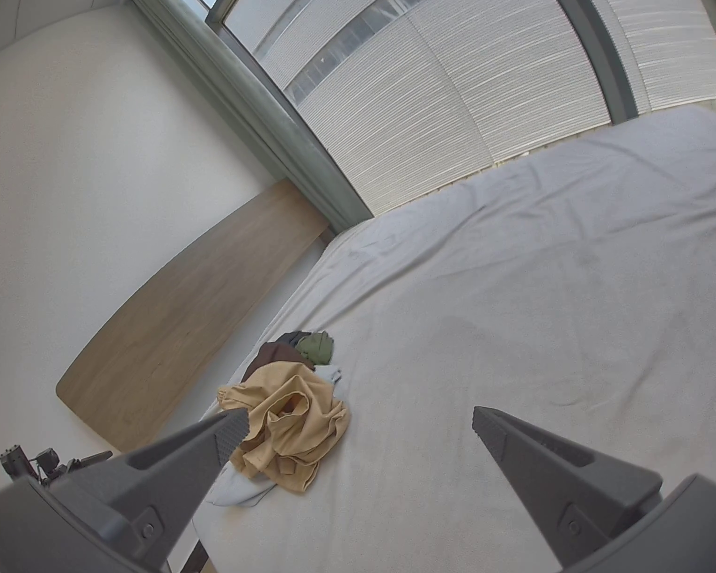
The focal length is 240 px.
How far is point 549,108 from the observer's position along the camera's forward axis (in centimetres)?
68.7

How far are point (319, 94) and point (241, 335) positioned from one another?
123.4cm

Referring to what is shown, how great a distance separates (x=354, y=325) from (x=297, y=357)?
6.48 inches

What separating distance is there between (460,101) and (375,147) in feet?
1.51

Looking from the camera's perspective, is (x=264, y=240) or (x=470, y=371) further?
(x=264, y=240)

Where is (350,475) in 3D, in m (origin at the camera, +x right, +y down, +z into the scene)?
(-0.012, 0.286, 0.310)

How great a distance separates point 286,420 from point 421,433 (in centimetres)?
21.0

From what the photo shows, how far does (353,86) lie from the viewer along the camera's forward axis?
959mm

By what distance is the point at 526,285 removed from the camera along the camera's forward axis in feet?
1.22

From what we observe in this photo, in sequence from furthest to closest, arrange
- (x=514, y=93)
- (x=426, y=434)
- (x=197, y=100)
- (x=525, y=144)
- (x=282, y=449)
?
(x=197, y=100) > (x=525, y=144) > (x=514, y=93) > (x=282, y=449) > (x=426, y=434)

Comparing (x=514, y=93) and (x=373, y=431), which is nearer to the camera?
(x=373, y=431)

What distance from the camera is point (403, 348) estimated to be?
0.45m

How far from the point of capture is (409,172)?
44.64 inches

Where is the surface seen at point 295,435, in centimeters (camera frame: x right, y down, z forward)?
(-10.3, 24.2, 35.0)

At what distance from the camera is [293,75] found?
101.3 centimetres

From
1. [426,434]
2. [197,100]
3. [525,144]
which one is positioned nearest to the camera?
[426,434]

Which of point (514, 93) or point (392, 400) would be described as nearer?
point (392, 400)

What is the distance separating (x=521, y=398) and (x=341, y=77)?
1.36m

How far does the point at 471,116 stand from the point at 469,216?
566 millimetres

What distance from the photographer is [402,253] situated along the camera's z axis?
2.500 feet

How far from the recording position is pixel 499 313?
1.211 ft

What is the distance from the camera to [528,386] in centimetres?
25.7

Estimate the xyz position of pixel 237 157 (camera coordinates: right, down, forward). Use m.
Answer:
(-0.684, -0.732, 1.201)
